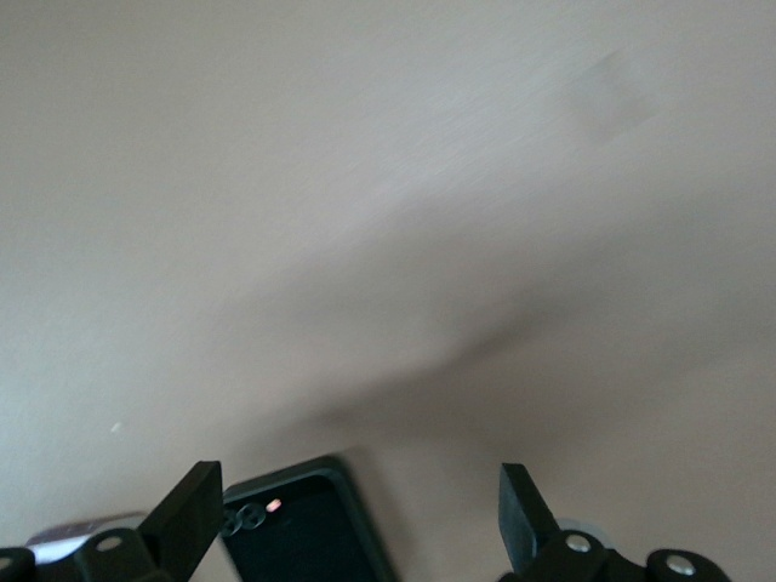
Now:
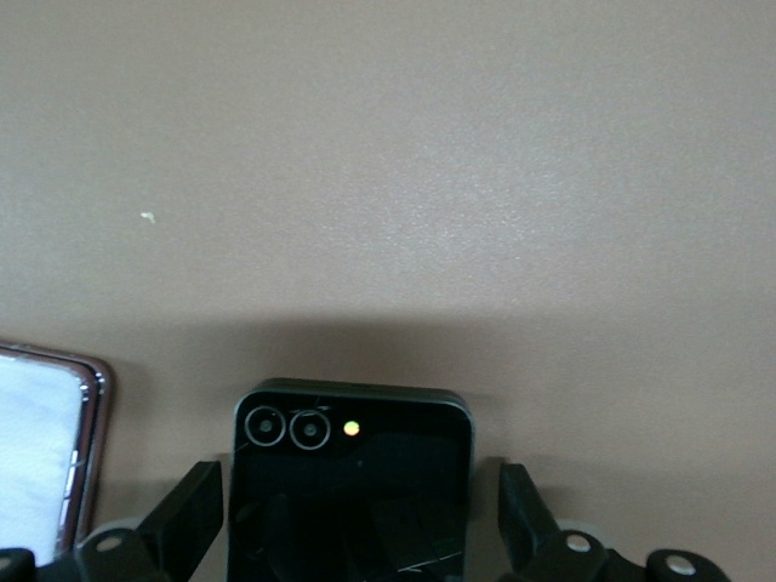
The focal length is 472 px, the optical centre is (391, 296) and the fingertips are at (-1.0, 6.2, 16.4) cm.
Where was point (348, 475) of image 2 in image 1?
[283, 531]
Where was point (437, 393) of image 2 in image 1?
[316, 463]
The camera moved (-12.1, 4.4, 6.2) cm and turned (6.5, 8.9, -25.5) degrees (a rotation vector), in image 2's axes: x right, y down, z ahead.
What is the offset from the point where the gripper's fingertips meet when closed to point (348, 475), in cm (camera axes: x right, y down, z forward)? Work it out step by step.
Same point in image 1: (283, 531)
Lens distortion: small
With the camera's turn undone = (283, 531) rotated by (-6.5, -8.9, 25.5) degrees = (77, 522)
Shift in x = 77 - 348 = -271 px
Pixels from centre = 77 - 391 = -314 px
Depth = (focal length × move right - pixels from centre × move ahead) / shift = (472 × (-12.1) - (-314) × 6.2) / (-271) = (-5711.2 - (-1946.8)) / (-271) = -3764.4 / (-271) = 13.9 cm
Right of the camera = (x - centre x) × depth / focal length = (348 - 391) × 13.9 / 472 = -1.3 cm
Down from the camera = (y - centre y) × depth / focal length = (475 - 296) × 13.9 / 472 = 5.3 cm
Offset = (right, down, depth) - fingertips = (-1.3, 5.3, 13.9) - (-1.0, 6.2, 16.4) = (-0.3, -0.9, -2.5) cm
Would closing now pinch that exact spot? maybe
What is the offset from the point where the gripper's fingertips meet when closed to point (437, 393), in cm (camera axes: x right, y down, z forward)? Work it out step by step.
Same point in image 1: (316, 463)
Lens distortion: small
With the camera's turn undone = (316, 463) rotated by (-6.5, -8.9, 25.5) degrees = (151, 463)
Shift in x = 151 - 437 = -286 px
Pixels from centre = 151 - 391 = -240 px
Depth = (focal length × move right - pixels from centre × move ahead) / shift = (472 × (-12.1) - (-240) × 6.2) / (-286) = (-5711.2 - (-1488)) / (-286) = -4223.2 / (-286) = 14.8 cm
Right of the camera = (x - centre x) × depth / focal length = (437 - 391) × 14.8 / 472 = 1.4 cm
Down from the camera = (y - centre y) × depth / focal length = (393 - 296) × 14.8 / 472 = 3.0 cm
Offset = (right, down, depth) - fingertips = (1.4, 3.0, 14.8) - (-1.0, 6.2, 16.4) = (2.4, -3.2, -1.6) cm
Would closing now pinch that exact spot? no
